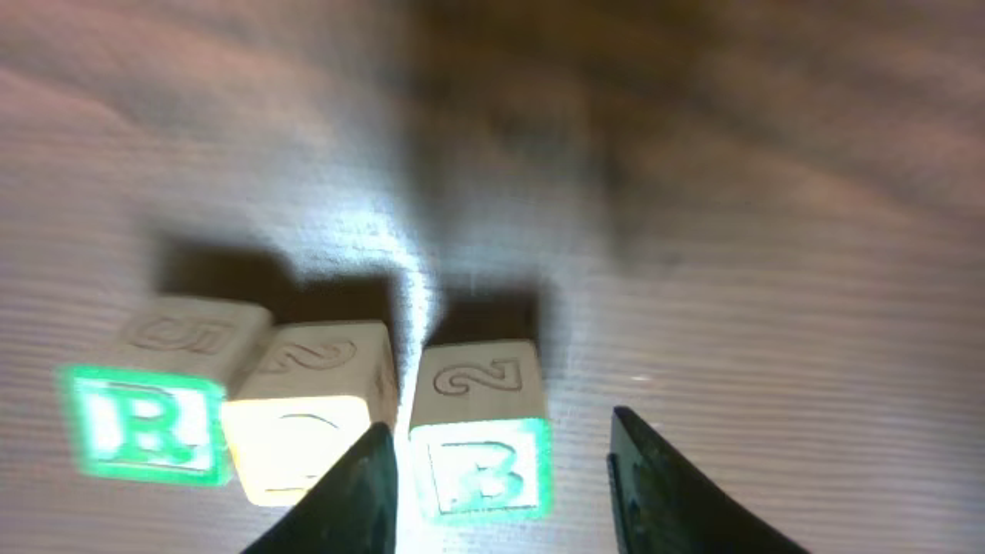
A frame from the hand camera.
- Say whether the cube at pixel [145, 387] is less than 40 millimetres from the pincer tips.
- no
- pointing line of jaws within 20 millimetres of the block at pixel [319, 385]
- no
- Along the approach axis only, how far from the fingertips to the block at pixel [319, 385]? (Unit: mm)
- about 13 millimetres
